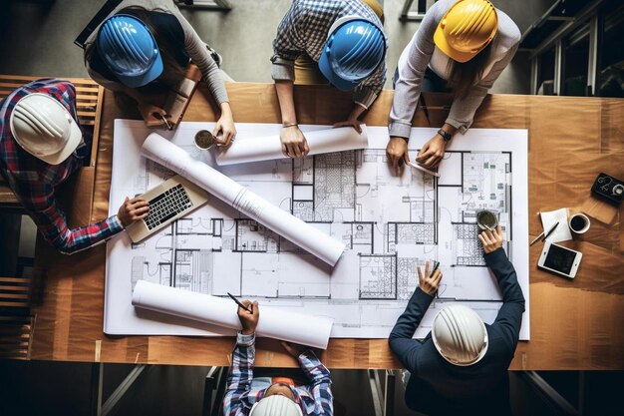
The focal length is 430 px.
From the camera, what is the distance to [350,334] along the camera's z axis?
1495 mm

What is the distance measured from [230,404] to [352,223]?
0.74m

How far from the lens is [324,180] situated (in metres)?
1.53

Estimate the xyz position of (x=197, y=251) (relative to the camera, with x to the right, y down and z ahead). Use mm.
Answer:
(-403, 155, 1513)

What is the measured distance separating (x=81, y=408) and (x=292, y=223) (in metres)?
1.67

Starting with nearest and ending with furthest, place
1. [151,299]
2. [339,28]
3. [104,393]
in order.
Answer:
[339,28], [151,299], [104,393]

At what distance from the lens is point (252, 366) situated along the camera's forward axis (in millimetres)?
1461

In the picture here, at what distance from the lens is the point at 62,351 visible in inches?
57.9

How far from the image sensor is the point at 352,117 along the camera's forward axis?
4.86 feet

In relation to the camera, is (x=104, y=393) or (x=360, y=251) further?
(x=104, y=393)

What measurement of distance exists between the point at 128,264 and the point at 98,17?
3.33 feet

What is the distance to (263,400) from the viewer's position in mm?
1333

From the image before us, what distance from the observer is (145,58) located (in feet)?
4.05

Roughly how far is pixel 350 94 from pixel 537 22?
1107 mm

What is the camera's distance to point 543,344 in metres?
1.49

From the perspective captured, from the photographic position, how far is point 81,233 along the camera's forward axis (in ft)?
4.73

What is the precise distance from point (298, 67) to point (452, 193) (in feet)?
2.43

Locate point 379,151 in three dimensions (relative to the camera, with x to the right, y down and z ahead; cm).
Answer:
(24, -20, 153)

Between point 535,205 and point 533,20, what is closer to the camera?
point 535,205

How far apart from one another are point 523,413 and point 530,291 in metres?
1.06

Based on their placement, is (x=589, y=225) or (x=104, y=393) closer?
(x=589, y=225)

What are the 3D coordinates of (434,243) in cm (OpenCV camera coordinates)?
(43, 13, 152)

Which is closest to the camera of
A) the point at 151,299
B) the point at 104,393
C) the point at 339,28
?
the point at 339,28
